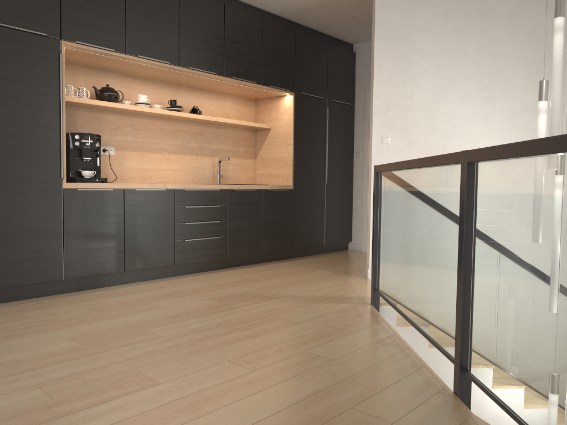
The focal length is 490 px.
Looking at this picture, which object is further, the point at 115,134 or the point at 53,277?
the point at 115,134

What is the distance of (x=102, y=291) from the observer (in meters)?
3.86

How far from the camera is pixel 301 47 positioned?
559cm

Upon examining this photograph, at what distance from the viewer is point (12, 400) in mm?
1918

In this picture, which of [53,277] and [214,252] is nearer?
[53,277]

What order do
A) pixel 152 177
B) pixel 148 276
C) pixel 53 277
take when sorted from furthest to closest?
pixel 152 177 > pixel 148 276 > pixel 53 277

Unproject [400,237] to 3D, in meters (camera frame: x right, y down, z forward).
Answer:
(0.70, 0.15, 2.92)

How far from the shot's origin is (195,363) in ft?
7.65

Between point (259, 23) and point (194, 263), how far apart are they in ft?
8.36

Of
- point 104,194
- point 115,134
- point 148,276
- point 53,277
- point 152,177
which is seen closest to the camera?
point 53,277

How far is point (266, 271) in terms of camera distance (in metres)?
4.84

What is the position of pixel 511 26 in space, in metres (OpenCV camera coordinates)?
(2.06, -1.68, 4.44)

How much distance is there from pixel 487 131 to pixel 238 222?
2519mm

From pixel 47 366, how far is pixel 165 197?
88.1 inches

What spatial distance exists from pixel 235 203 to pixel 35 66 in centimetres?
217

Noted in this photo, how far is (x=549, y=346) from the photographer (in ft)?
4.64

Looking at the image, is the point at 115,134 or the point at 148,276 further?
the point at 115,134

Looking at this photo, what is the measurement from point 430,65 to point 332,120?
1.82 m

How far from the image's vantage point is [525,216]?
1.55m

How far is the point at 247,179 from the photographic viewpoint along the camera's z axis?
231 inches

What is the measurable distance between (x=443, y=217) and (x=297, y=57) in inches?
150

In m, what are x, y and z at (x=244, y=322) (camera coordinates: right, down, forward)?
(-0.24, 0.68, 3.04)

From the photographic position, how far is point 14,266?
3.44 metres
